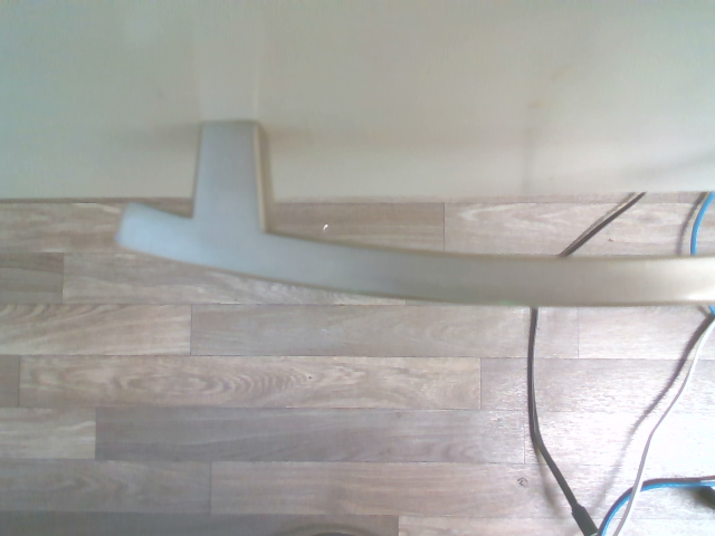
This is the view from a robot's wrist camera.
**Question:** i need the depth for the point at (x=658, y=210)
Report lengths in inches.
**Answer:** ~33.8 inches

**Question:** Report the depth value at the point at (x=39, y=461). Report lengths in inches.
**Answer:** ~34.3 inches

**Question:** Less than 50 inches between the lens and the point at (x=383, y=352)? Yes or no?
**Answer:** yes

**Question:** dist the point at (x=571, y=401) to the point at (x=383, y=352) in inches?
**Answer:** ~9.5 inches

**Question:** distance camera the point at (x=562, y=468)
Report lengths in inches.
**Answer:** ~33.5 inches

